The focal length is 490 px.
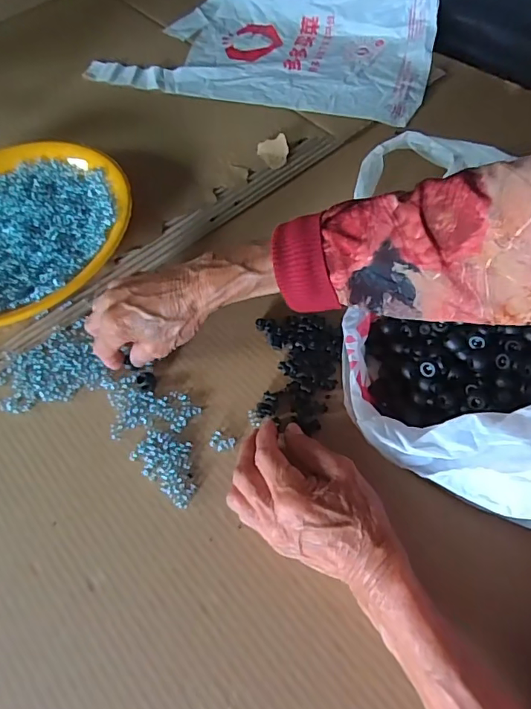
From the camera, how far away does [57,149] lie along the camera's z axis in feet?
1.776

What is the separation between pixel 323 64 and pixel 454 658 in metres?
0.656

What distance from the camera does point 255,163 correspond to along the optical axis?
21.45 inches

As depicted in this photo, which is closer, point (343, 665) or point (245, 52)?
point (343, 665)

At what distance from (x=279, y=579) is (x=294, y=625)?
2.8 centimetres

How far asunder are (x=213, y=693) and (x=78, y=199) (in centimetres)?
45.7

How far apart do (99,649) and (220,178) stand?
1.446 ft

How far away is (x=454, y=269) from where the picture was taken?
0.320 meters

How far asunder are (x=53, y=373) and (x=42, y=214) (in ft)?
0.611

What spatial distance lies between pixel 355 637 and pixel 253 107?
57.9 cm

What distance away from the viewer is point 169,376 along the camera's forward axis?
44.5 centimetres

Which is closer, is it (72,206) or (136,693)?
(136,693)

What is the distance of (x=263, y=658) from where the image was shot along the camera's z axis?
13.70 inches

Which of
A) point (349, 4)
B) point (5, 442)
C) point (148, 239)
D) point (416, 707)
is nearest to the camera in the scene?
point (416, 707)

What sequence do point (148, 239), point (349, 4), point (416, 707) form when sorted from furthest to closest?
point (349, 4), point (148, 239), point (416, 707)

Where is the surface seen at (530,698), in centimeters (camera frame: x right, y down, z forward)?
(15.9, 19.9, 31.7)

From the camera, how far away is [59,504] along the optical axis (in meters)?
0.404

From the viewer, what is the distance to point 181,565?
378mm

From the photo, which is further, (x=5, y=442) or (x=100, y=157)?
(x=100, y=157)

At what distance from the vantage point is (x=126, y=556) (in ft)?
1.256

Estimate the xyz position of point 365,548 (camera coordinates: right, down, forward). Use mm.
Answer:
(63, 115, 320)

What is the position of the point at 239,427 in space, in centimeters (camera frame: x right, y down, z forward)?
(-2.1, 5.4, 42.1)

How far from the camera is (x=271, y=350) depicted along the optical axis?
17.47 inches
